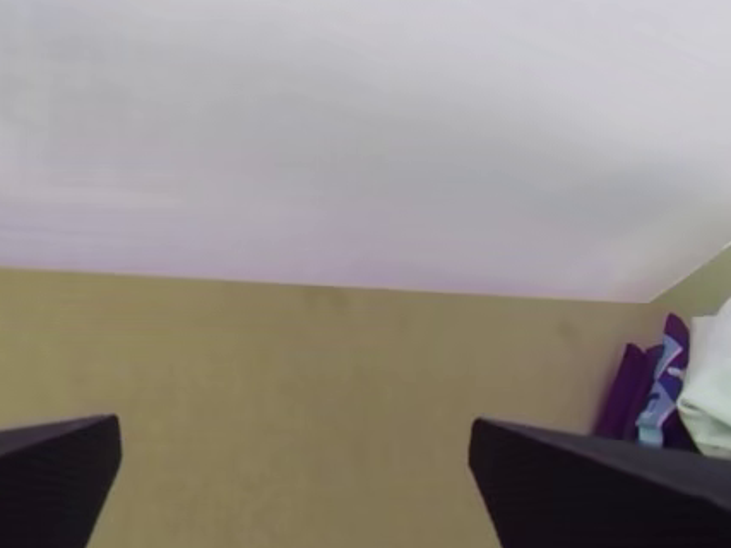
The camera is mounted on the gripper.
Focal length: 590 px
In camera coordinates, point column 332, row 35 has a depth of 43.5 cm.
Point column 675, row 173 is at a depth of 74.3 cm.
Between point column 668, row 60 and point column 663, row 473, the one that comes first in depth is point column 663, row 473.
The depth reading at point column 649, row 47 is 52.1 cm.
